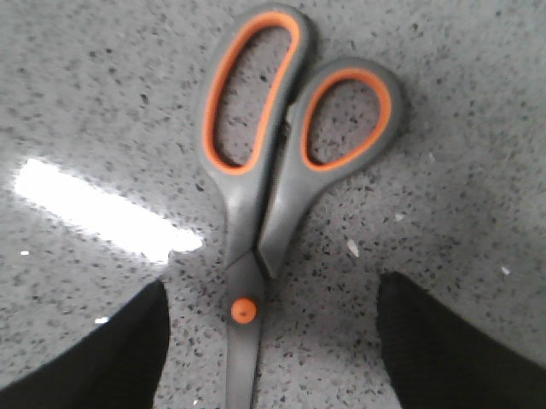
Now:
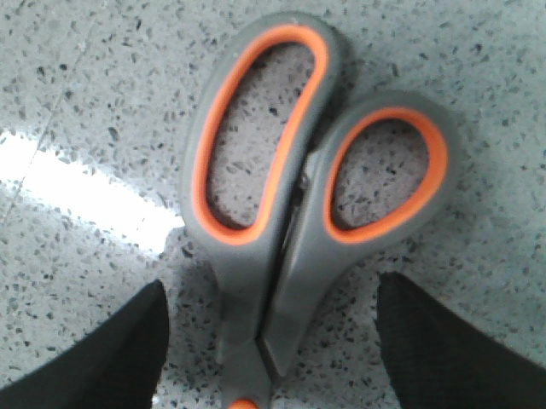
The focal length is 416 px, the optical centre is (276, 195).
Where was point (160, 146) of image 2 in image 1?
[179, 107]
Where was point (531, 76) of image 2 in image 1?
[456, 46]
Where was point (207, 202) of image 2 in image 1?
[214, 147]
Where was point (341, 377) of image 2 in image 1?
[321, 284]
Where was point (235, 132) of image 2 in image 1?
[234, 95]
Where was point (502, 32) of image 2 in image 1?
[433, 15]
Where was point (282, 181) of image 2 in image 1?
[269, 125]
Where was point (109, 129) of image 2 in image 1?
[141, 95]
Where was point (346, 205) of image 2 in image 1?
[320, 148]
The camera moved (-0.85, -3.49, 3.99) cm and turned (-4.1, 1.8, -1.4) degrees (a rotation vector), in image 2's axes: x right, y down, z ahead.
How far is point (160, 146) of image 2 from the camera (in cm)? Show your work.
In image 1: (179, 107)
Lens distortion: small
With the camera's turn undone = (179, 107) rotated by (4.1, -1.8, 1.4) degrees = (166, 72)
Parallax in y = 72 - 146 = -74 px
Pixels from centre = 72 - 195 = -123 px
Depth = (focal length × move down - pixels from centre × move ahead) / parallax = (416 × (-3.49) - (-123) × 3.99) / (-74) = (-1451.84 - (-490.77)) / (-74) = -961.07 / (-74) = 13.0 cm
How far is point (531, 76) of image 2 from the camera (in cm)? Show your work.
In image 1: (456, 46)
Lens distortion: small
With the camera's turn undone = (456, 46) rotated by (4.1, -1.8, 1.4) degrees = (449, 18)
Parallax in x = 449 - 531 = -82 px
Pixels from centre = 449 - 276 = 173 px
Depth = (focal length × move right - pixels from centre × move ahead) / parallax = (416 × (-0.85) - 173 × 3.99) / (-82) = (-353.6 - 690.27) / (-82) = -1043.87 / (-82) = 12.7 cm
